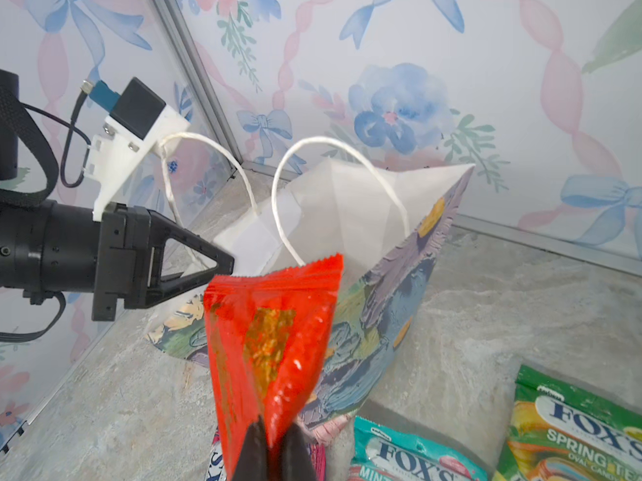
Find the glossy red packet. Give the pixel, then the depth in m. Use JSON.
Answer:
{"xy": [268, 336], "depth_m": 0.092}

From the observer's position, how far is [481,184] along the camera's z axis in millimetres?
534

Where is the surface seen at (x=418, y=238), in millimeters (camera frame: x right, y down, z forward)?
(69, -1, 253)

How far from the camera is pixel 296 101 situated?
0.595 meters

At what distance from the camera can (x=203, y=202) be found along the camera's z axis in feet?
2.509

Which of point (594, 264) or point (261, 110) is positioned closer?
point (594, 264)

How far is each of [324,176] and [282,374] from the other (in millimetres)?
231

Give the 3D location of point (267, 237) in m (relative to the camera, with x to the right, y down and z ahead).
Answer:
(-0.049, -0.002, 0.288)

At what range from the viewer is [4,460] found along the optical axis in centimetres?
44.0

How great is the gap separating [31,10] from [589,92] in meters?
0.692

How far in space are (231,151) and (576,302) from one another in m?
0.677

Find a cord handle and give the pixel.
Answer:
(324, 139)

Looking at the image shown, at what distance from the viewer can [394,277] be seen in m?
0.258

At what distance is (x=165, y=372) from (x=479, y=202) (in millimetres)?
557

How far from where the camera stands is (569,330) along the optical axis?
1.440 ft

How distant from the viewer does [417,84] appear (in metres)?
0.473

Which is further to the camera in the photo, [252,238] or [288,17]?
[288,17]

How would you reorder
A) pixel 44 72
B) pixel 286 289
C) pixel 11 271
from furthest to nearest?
pixel 44 72
pixel 11 271
pixel 286 289

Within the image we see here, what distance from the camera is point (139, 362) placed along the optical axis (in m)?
0.503
